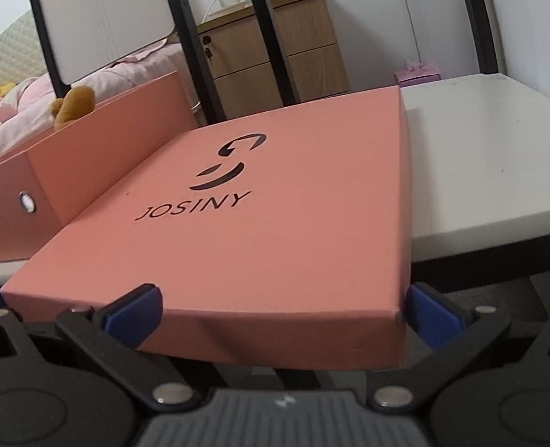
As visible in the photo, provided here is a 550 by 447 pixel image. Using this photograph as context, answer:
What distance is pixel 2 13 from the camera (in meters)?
1.366

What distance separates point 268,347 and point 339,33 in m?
1.400

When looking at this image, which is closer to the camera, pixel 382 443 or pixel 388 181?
pixel 382 443

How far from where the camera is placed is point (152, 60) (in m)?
0.984

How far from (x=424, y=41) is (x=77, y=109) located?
1.140 m

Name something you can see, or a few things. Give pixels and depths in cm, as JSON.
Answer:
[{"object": "open pink box", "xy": [58, 181], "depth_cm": 32.1}, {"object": "flat salmon-pink cardboard lid", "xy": [253, 226], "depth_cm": 19.7}]

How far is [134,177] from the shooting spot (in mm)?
388

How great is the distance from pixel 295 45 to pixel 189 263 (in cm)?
92.0

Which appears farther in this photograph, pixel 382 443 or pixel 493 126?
pixel 493 126

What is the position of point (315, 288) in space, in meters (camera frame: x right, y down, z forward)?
(0.015, 0.024, 0.139)

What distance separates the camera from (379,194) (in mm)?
187

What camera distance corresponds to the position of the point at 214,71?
3.301 ft

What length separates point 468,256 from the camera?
205mm

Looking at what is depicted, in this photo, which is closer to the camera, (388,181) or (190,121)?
(388,181)

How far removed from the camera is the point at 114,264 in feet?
0.668

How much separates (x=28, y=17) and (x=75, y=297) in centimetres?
182.2

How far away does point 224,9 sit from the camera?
3.300 feet

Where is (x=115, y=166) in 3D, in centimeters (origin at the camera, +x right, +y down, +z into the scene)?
(-18.2, -6.3, 39.8)
